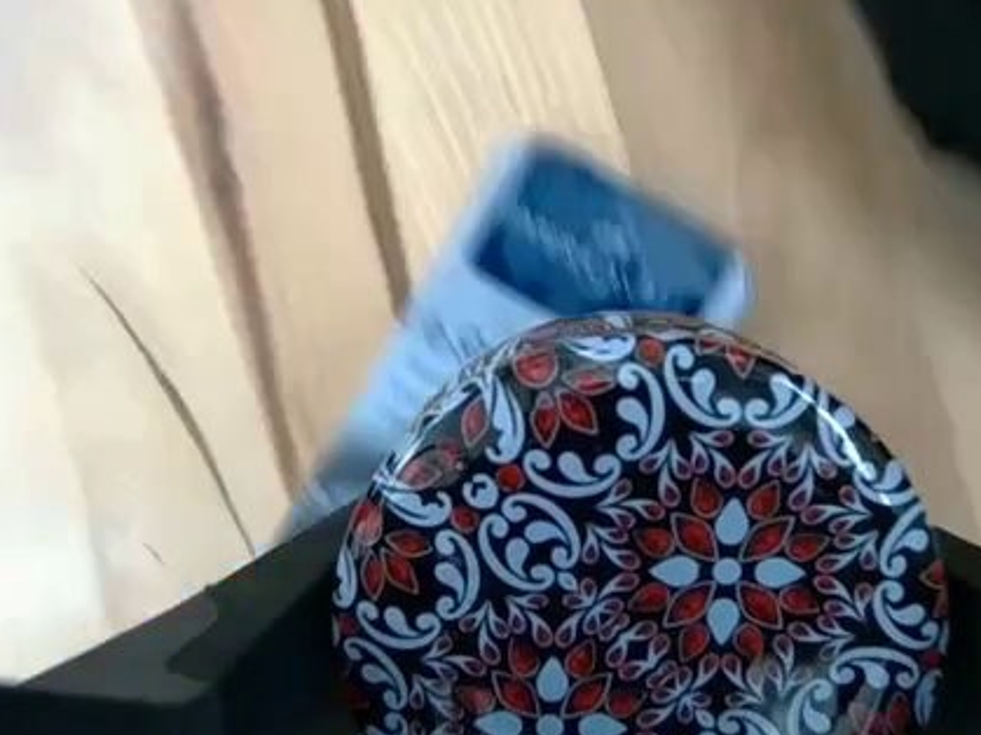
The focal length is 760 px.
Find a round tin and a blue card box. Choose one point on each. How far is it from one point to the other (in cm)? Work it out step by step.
Round tin: at (642, 555), depth ~ 7.2 cm
Blue card box: at (567, 249), depth ~ 14.0 cm
Difference in the image plane ~ 4.3 cm
Depth difference = 14.0 - 7.2 = 6.8 cm
Total distance = sqrt(difference in the image plane**2 + depth difference**2) = sqrt(4.3**2 + 6.8**2) = 8.0 cm
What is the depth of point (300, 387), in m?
0.157
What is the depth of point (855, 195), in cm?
14.2
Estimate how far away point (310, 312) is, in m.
0.155
